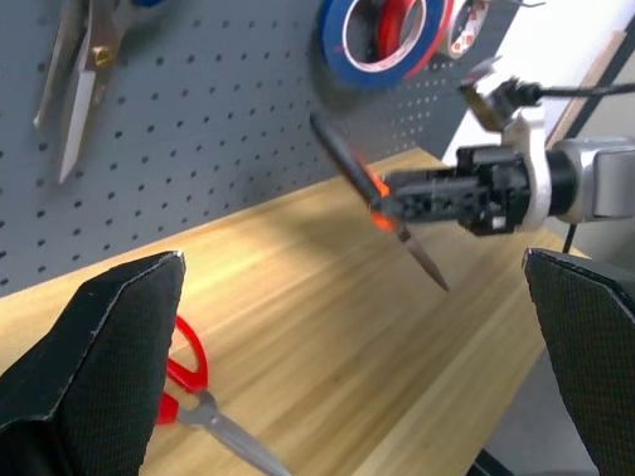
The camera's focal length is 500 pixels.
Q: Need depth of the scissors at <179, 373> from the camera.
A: It's about 32.7 centimetres away.
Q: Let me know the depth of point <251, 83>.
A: It's about 38.4 centimetres away.
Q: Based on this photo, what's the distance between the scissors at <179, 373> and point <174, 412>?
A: About 2.8 centimetres apart.
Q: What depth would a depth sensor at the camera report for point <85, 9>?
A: It's 24.3 centimetres away.
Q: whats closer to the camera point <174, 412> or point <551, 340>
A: The nearer one is point <551, 340>.
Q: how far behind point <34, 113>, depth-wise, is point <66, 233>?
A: It's 6.9 centimetres farther away.
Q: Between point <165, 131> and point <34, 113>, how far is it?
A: My estimate is 9.4 centimetres.
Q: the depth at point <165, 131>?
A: Roughly 34.8 centimetres from the viewpoint.
